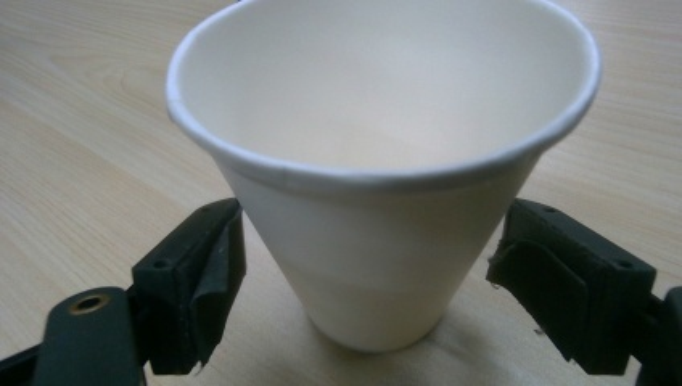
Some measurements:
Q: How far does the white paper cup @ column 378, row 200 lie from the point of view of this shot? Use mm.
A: 42 millimetres
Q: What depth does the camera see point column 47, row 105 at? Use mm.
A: 242 millimetres
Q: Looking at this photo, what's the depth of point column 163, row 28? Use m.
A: 0.316 metres
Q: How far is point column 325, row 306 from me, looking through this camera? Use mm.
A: 90 millimetres
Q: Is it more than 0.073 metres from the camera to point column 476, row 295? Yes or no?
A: yes
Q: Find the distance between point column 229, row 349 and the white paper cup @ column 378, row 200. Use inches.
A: 3.9 inches
